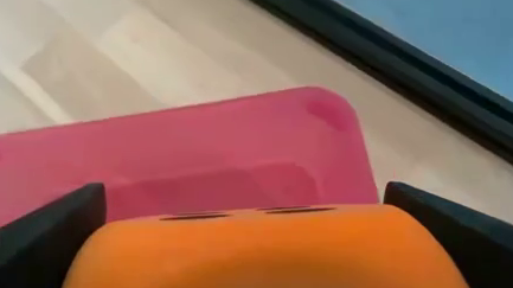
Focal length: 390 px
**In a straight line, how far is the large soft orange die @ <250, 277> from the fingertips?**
47 mm

